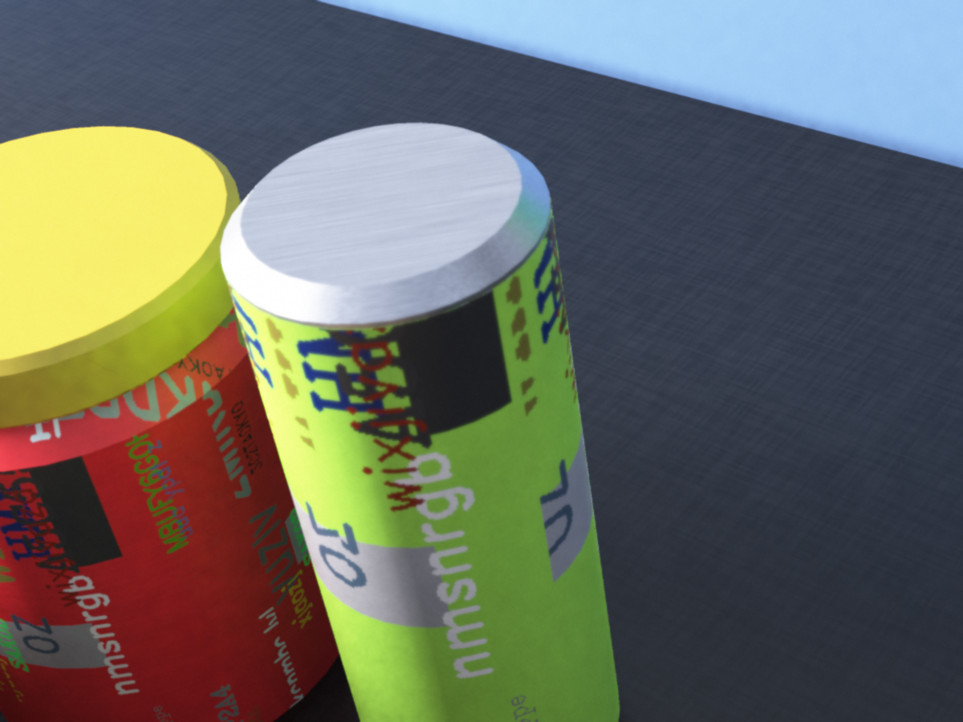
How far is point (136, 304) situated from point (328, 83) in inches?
11.71

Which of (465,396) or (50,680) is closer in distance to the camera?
(465,396)

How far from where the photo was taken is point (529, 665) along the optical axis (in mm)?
285

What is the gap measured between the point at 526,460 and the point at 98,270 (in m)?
0.087

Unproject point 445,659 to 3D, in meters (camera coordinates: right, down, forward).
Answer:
(-0.006, 0.053, 0.280)

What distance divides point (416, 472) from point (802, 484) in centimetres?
15.2

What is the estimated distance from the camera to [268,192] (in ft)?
0.839

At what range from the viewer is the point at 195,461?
0.954 ft

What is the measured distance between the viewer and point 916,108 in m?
0.482

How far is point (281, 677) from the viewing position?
0.332 m

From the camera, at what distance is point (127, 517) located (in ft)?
0.948

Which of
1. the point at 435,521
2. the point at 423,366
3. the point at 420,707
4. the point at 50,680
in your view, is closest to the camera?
the point at 423,366

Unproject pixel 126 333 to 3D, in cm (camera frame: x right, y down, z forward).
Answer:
(-6.1, -0.5, 27.3)

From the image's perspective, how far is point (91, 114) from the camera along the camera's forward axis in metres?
0.567

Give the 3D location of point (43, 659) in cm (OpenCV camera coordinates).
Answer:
(-8.6, 5.8, 31.1)

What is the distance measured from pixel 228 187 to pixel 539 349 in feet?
0.274

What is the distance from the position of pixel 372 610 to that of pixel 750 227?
0.221 m

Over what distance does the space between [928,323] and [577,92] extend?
165mm

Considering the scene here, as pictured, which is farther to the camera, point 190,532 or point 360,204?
point 190,532

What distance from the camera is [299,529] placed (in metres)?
0.322

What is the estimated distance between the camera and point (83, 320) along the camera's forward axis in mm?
274

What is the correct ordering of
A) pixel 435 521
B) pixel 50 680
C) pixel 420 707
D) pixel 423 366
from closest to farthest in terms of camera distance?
pixel 423 366, pixel 435 521, pixel 420 707, pixel 50 680

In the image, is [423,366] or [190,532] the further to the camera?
[190,532]
